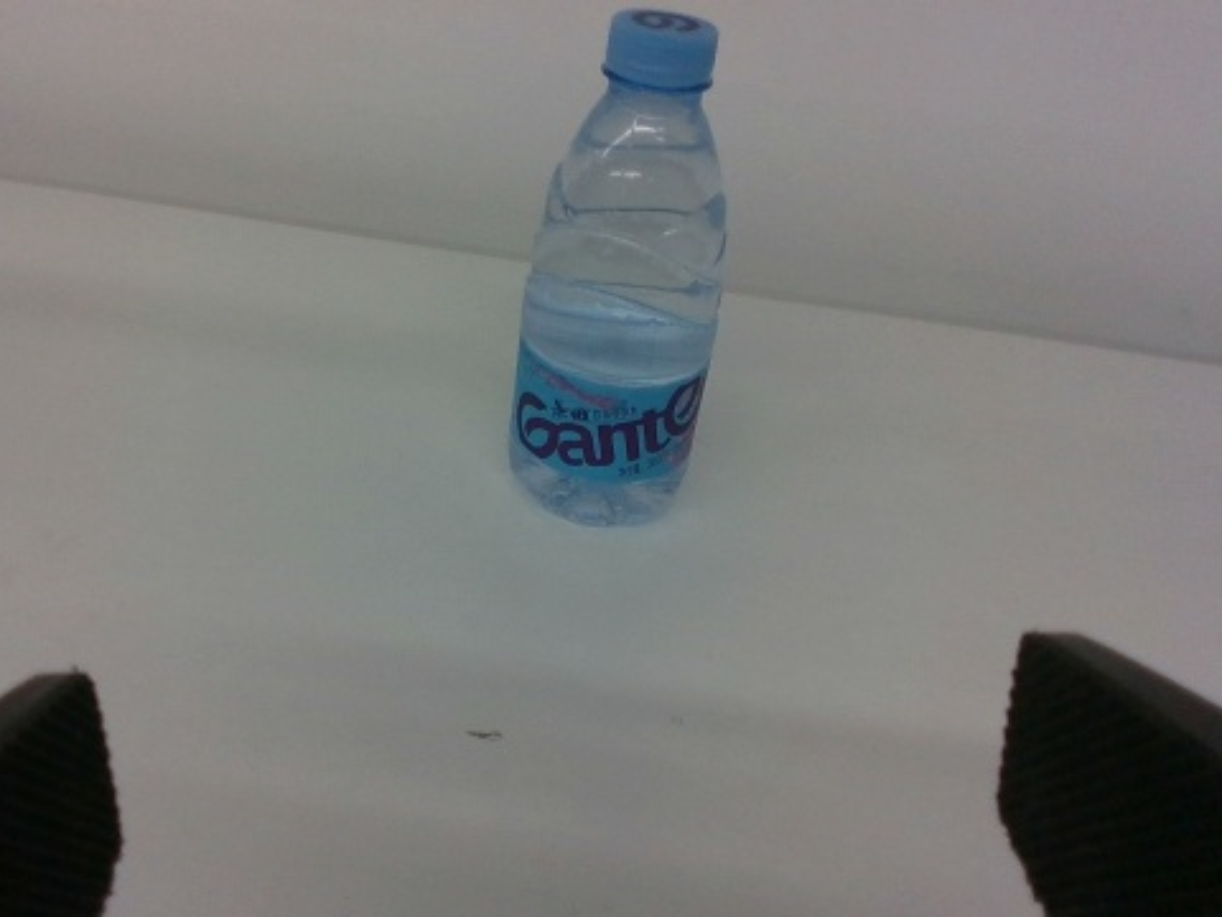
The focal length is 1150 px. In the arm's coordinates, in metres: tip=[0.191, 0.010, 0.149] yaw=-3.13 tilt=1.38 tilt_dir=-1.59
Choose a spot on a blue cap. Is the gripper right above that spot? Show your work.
Blue cap: pixel (660, 42)
Spot straight below the gripper: below the image
Gap right in the image ≈ 0.028 m
Gap up in the image ≈ 0.232 m
Image right, in the arm's axes = (cos(yaw), sin(yaw)) = (cos(-3.13), sin(-3.13)) = (-1.000, -0.012)
Image up, in the arm's axes = (-sin(yaw), cos(yaw)) = (0.012, -1.000)
Move = gap right * image right + gap up * image up = 0.028 * (-1.000, -0.012) + 0.232 * (0.012, -1.000) = (-0.025, -0.232) m
Goal = tip + move = (0.191, 0.010) + (-0.025, -0.232) = (0.166, -0.222) m
Length of the move = sqrt((-0.025)^2 + (-0.232)^2) = 0.233 m
Lined up (within 0.02 m)? 0.233 >= 0.02, so no
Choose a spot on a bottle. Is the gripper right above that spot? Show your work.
Bottle: pixel (622, 296)
Spot straight below the gripper: below the image
Gap right in the image ≈ 0.032 m
Gap up in the image ≈ 0.235 m
Image right, in the arm's axes = (cos(yaw), sin(yaw)) = (cos(-3.13), sin(-3.13)) = (-1.000, -0.012)
Image up, in the arm's axes = (-sin(yaw), cos(yaw)) = (0.012, -1.000)
Move = gap right * image right + gap up * image up = 0.032 * (-1.000, -0.012) + 0.235 * (0.012, -1.000) = (-0.029, -0.235) m
Goal = tip + move = (0.191, 0.010) + (-0.029, -0.235) = (0.162, -0.225) m
Length of the move = sqrt((-0.029)^2 + (-0.235)^2) = 0.237 m
Lined up (within 0.02 m)? 0.237 >= 0.02, so no
